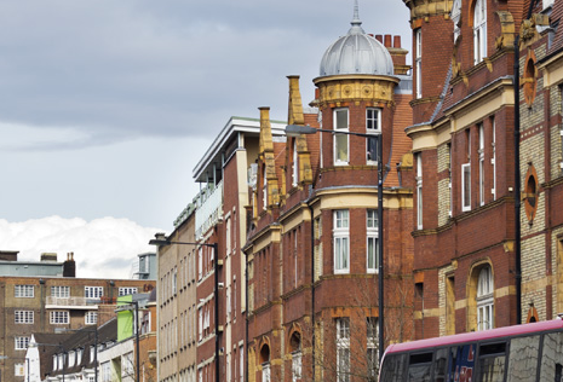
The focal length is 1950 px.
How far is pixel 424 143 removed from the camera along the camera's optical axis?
53.3m

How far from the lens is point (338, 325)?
64075 millimetres

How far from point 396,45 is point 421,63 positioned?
17.4 m

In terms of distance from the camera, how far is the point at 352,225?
65197 mm

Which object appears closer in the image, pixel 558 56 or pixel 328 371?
pixel 558 56

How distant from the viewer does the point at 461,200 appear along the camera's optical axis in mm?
50807

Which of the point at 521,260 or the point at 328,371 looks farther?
the point at 328,371

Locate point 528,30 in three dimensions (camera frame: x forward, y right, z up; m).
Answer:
(45.86, 5.82, 3.78)

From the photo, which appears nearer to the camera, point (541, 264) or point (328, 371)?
point (541, 264)

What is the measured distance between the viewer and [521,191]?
4630 centimetres

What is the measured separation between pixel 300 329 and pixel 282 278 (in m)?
5.04

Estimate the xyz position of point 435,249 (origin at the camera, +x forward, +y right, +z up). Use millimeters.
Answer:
(52267, 4133, -1577)

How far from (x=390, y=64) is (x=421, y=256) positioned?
15065 millimetres

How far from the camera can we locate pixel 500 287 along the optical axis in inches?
1874

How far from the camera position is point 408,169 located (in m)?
64.5

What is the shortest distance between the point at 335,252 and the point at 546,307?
21.6m

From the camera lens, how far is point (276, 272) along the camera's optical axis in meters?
74.1

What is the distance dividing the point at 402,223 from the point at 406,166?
189 cm

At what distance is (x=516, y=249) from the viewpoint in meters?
46.2

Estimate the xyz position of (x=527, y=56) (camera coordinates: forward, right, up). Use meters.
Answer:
(45.84, 5.79, 3.18)

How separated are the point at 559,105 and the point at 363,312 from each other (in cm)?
1971
